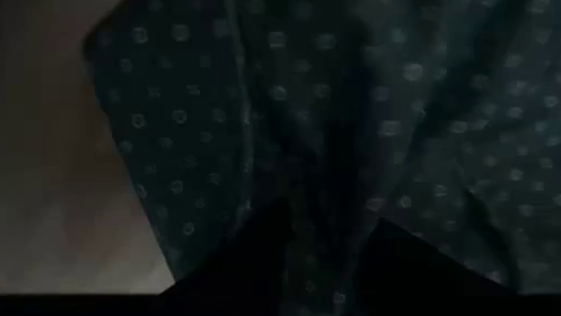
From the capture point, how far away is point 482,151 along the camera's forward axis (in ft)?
0.373

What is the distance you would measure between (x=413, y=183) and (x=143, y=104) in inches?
3.28

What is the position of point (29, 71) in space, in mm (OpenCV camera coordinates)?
(-67, -23, 96)

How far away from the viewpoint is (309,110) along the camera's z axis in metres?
0.101

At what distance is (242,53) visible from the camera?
0.326 feet

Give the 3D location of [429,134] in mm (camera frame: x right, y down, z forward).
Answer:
(46, -7, 109)

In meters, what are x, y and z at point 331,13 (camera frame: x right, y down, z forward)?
(0.014, -0.039, 0.096)

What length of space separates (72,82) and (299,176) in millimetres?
68

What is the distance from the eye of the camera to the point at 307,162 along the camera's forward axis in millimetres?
104

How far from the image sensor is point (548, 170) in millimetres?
117

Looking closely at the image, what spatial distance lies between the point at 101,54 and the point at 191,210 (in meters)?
0.050

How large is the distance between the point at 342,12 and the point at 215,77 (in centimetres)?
3.9

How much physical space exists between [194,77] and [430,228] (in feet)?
0.283

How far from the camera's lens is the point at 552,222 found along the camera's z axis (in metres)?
0.119

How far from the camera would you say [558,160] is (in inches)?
4.61

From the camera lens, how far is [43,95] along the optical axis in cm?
9.8

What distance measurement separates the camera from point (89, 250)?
0.343ft

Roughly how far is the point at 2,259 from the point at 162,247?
4.4cm
